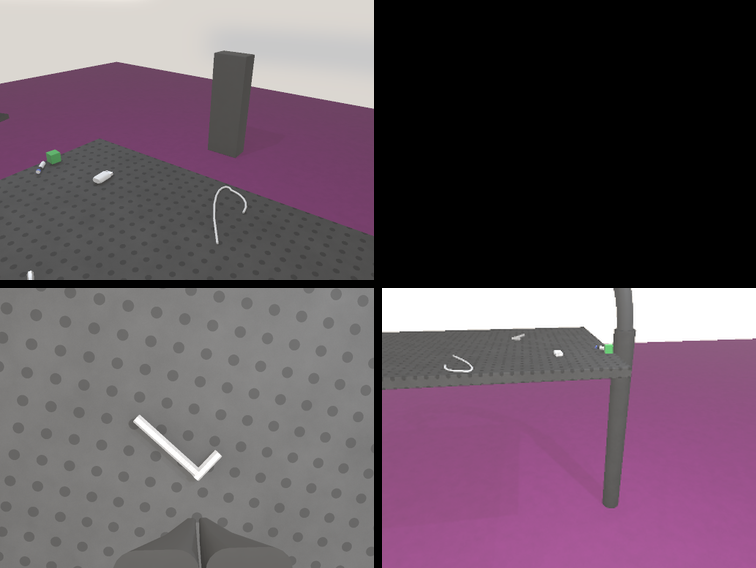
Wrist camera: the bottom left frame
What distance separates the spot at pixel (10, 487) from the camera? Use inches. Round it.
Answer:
13 in
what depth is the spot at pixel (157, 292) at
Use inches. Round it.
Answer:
12 in
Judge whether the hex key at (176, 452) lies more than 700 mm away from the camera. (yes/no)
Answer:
No
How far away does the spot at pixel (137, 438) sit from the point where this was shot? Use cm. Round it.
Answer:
33 cm
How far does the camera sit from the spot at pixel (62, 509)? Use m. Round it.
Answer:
0.33 m
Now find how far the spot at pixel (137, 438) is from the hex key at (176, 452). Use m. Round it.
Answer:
0.04 m
